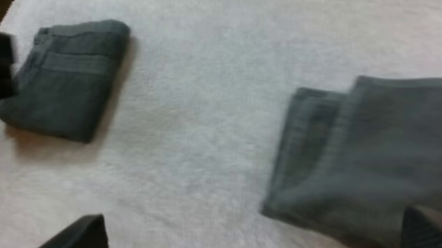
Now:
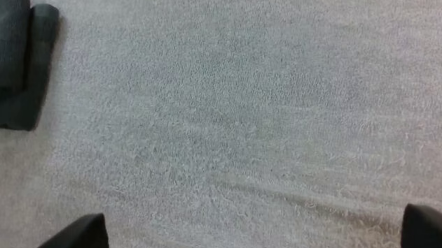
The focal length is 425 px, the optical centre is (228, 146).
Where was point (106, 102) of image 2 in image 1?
[165, 126]
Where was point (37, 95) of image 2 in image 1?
[100, 110]
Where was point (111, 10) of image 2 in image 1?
[182, 36]
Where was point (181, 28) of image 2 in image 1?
[250, 63]
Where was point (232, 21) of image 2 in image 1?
[302, 62]
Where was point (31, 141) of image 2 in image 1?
[87, 154]
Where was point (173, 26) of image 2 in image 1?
[241, 59]
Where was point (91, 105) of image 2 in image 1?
[150, 127]
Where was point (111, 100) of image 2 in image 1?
[171, 125]
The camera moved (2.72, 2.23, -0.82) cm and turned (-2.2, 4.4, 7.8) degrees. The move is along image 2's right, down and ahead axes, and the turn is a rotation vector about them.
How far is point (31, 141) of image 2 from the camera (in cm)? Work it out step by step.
Same point in image 1: (87, 154)
Lens distortion: small
With the camera's turn undone = (87, 154) rotated by (2.2, -4.4, -7.8) degrees = (51, 160)
Shift in x = 51 − 31 = 20 px
Pixels from centre = 51 − 228 = -177 px
Depth = (focal length × move right − pixels from centre × move ahead) ÷ shift = (425 × 2.72 − (-177) × (-0.82)) ÷ 20 = (1156 − 145.14) ÷ 20 = 1010.86 ÷ 20 = 50.5 cm
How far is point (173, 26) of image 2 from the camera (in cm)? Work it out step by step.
Same point in image 1: (241, 59)
Lens distortion: small
With the camera's turn undone = (241, 59) rotated by (2.2, -4.4, -7.8) degrees = (195, 43)
Shift in x = 195 − 173 = 22 px
Pixels from centre = 195 − 228 = -33 px
Depth = (focal length × move right − pixels from centre × move ahead) ÷ shift = (425 × 2.72 − (-33) × (-0.82)) ÷ 22 = (1156 − 27.06) ÷ 22 = 1128.94 ÷ 22 = 51.3 cm
